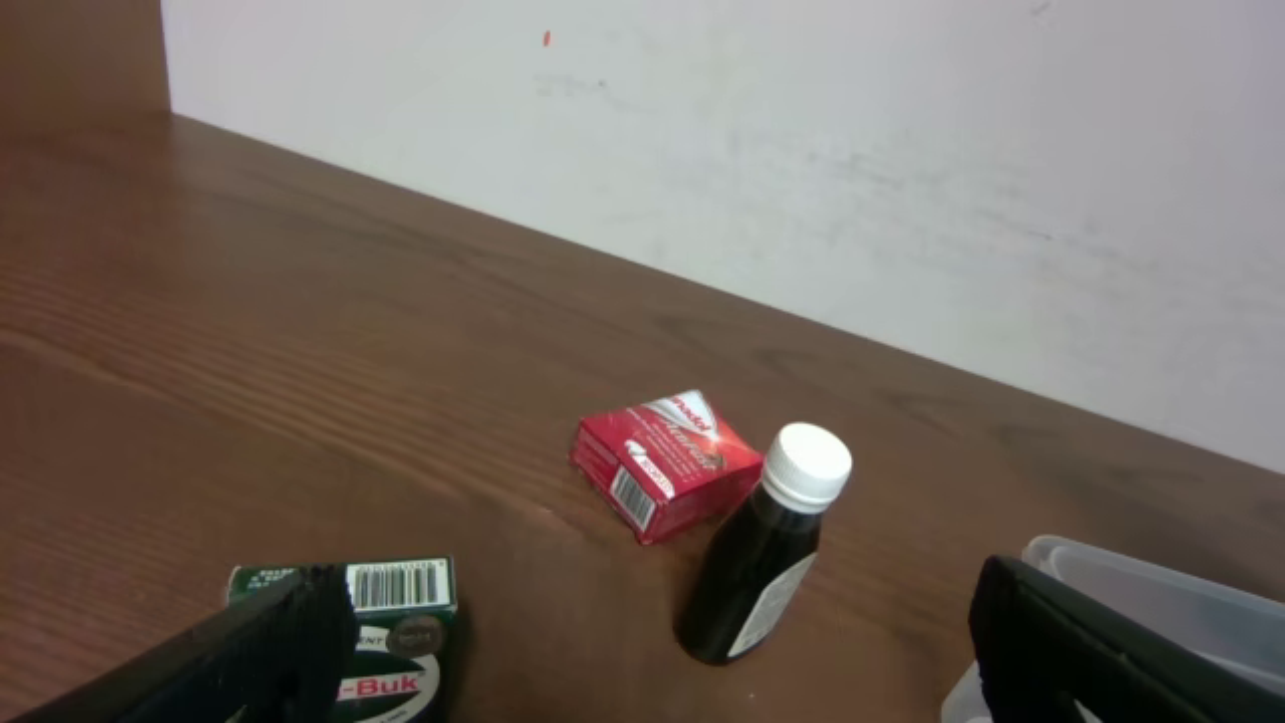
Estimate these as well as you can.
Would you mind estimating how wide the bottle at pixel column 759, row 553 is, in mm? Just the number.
38
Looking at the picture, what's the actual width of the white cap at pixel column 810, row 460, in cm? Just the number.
3.0
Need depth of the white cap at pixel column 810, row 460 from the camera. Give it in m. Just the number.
0.243
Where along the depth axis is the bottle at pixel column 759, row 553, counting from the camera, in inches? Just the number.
10.1
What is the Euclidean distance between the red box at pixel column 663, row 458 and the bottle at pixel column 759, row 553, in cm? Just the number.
9.0
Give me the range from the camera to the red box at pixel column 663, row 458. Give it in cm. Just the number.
33.5
